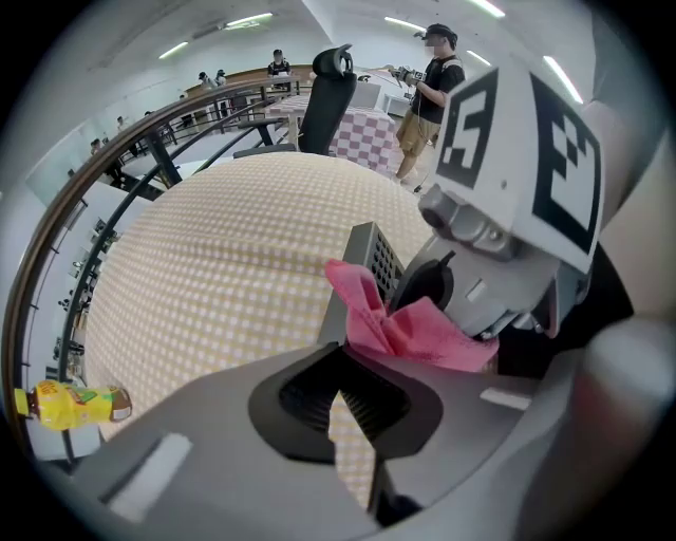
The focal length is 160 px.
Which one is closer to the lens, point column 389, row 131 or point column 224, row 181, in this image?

point column 224, row 181

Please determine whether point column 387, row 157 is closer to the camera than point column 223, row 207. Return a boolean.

false

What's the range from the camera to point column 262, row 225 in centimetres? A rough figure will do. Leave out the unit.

35

